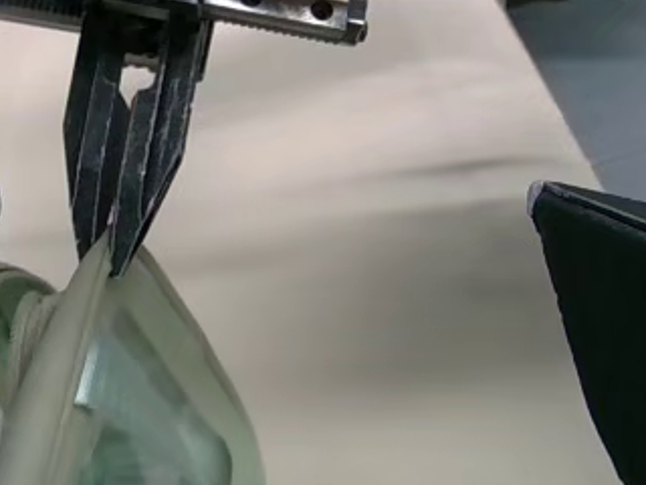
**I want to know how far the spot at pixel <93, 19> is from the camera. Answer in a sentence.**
The distance between the camera and the spot at pixel <93, 19> comes out to 21.4cm.

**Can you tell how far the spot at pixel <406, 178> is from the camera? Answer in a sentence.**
The spot at pixel <406, 178> sits 41.8cm from the camera.

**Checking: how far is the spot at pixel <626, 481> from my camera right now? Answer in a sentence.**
Looking through the camera, the spot at pixel <626, 481> is about 9.0cm away.

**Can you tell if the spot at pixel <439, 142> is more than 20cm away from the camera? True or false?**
true

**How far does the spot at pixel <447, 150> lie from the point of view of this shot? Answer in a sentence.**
Measured from the camera, the spot at pixel <447, 150> is 42.7cm away.

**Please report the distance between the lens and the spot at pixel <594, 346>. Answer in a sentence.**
From the viewpoint of this photo, the spot at pixel <594, 346> is 9.6cm away.

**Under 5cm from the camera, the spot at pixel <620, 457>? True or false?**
false

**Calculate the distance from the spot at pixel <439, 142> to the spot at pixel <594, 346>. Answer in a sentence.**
The spot at pixel <439, 142> and the spot at pixel <594, 346> are 34.4cm apart.

